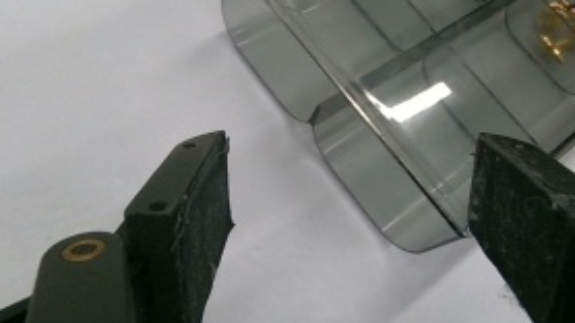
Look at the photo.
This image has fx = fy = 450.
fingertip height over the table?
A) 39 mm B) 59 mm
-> B
